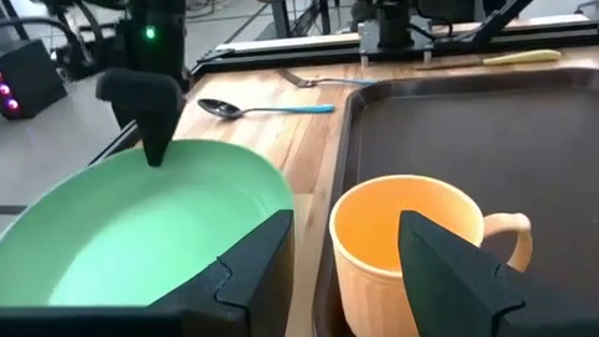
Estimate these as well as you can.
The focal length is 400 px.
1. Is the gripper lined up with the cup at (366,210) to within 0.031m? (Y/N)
N
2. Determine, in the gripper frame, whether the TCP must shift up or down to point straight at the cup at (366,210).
down
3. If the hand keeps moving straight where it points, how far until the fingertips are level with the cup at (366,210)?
about 0.140m
